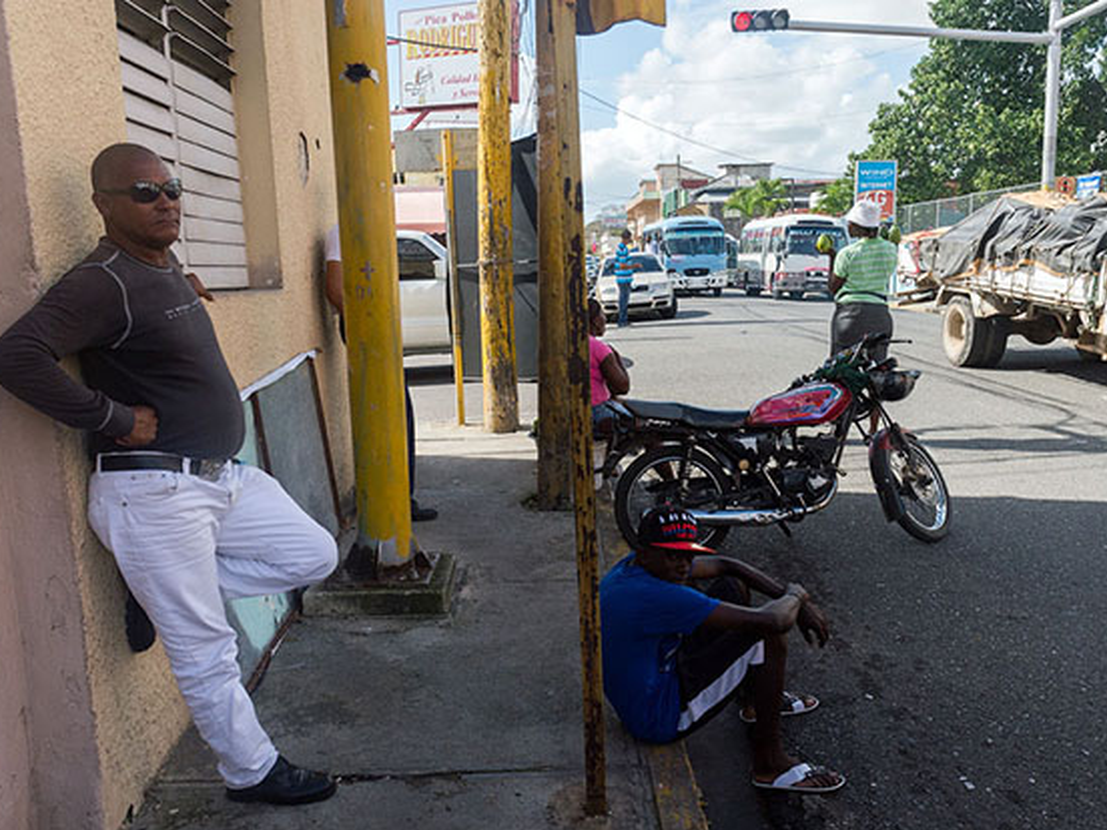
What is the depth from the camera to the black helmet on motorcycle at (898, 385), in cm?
566.0
